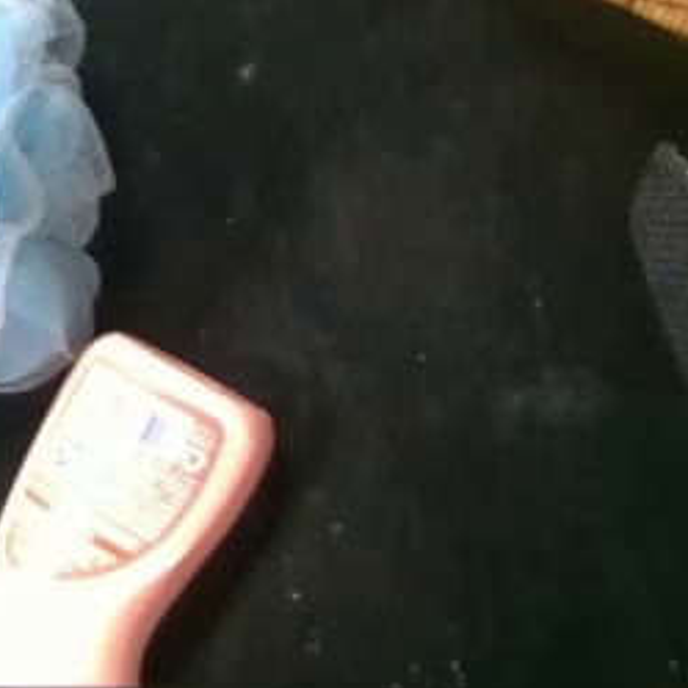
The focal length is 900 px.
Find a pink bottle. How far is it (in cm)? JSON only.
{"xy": [111, 512], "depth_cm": 21.7}
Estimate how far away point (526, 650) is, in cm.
20.4
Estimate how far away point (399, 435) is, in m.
0.23
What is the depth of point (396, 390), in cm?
22.9
